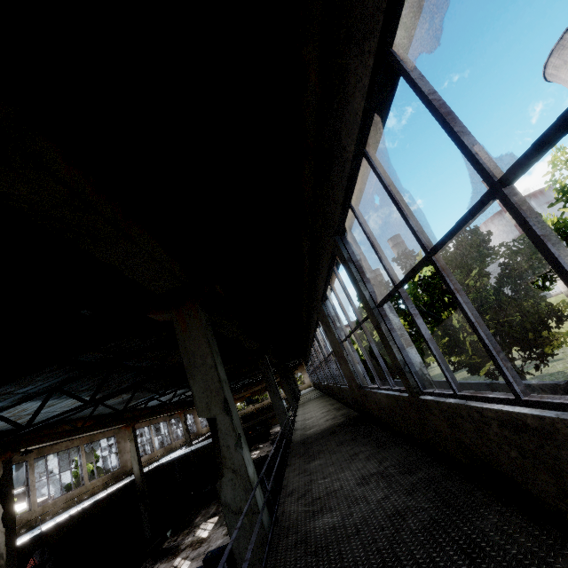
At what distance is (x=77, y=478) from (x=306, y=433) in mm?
47811

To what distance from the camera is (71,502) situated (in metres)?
18.2

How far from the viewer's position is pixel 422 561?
2367 millimetres

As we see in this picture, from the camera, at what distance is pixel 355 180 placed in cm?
332

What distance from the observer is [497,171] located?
1628mm

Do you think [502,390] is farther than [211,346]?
Yes

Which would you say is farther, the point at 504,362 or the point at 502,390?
the point at 502,390

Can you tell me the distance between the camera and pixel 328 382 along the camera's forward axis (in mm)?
17016

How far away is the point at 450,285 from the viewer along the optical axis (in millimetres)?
2365

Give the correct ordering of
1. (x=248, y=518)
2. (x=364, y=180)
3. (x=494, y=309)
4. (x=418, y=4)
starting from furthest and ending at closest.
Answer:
(x=494, y=309), (x=248, y=518), (x=364, y=180), (x=418, y=4)

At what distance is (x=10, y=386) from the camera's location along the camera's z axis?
10836mm

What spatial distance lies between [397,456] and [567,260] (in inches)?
177

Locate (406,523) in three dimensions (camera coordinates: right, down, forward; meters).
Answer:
(1.27, 2.48, 2.94)

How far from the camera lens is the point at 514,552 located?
82.6 inches

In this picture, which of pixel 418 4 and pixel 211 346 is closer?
pixel 418 4

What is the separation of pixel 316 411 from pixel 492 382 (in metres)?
8.46

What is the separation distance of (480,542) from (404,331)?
7.57 feet

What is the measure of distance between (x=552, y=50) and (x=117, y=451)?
9273cm

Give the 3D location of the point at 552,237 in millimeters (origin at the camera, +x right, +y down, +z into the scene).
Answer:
(1399, -243, 1479)

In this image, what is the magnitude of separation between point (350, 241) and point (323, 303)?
4096mm

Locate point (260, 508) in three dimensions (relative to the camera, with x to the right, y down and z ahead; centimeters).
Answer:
(-32, 307, 388)

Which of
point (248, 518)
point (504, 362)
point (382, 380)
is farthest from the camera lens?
point (382, 380)

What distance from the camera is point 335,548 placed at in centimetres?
302
